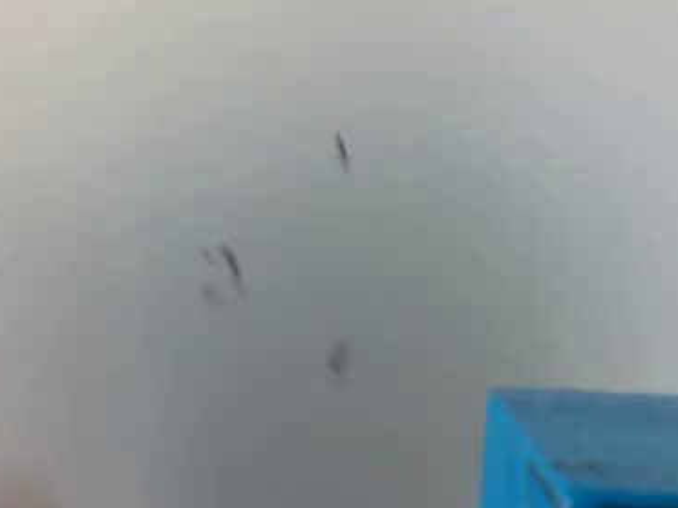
**Question:** What's the depth of the surface at 315,105 in this frame? Tell me briefly.
**Answer:** 300 mm, roughly.

**Question:** What's the depth to the surface at 141,501? Tell me briefly.
**Answer:** Its depth is about 285 mm.

**Question:** Okay, the surface at 554,505 versus the surface at 483,108: which one's closer to the camera? Tell me briefly.
**Answer:** The surface at 554,505 is closer.

**Question:** At what distance from the camera does the surface at 15,106 appear? Tell me briefly.
**Answer:** It's 306 mm away.

